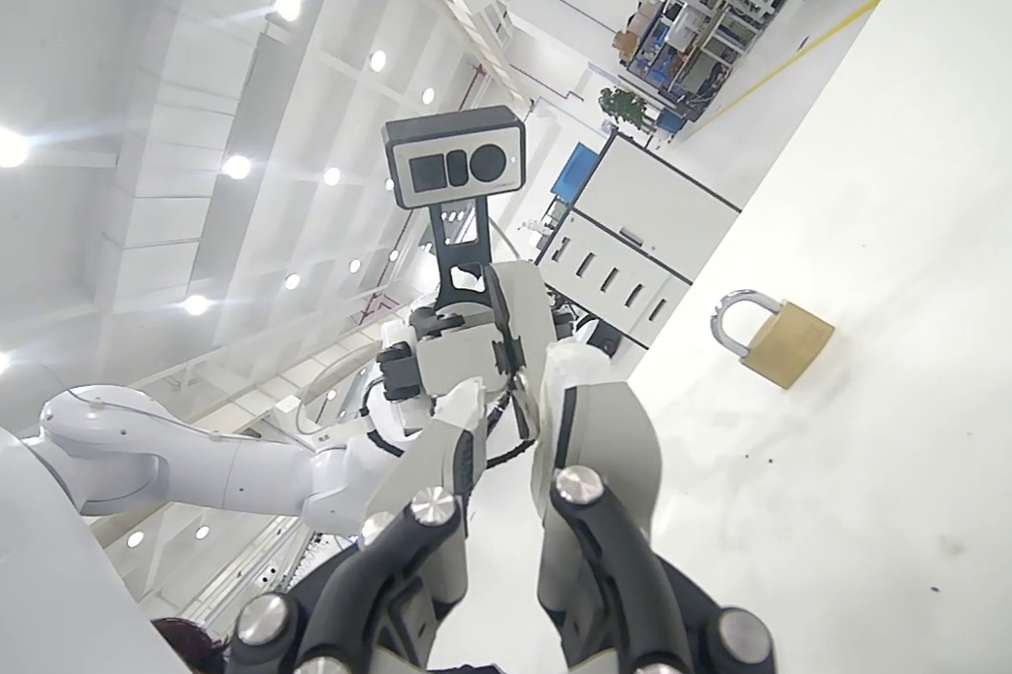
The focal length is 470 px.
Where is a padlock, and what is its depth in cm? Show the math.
Position in the image: (791, 337)
Opposite edges: (747, 366), (786, 301)
Size in pixels = √((786 − 747)² + (366 − 301)²) = 76 px
Physical size ≈ 4.1 cm
Distance = focal length × physical size ÷ size in pixels = 470 × 4.1 ÷ 76 = 25.4 cm
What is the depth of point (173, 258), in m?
3.526
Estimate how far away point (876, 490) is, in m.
0.171
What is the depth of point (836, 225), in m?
0.306
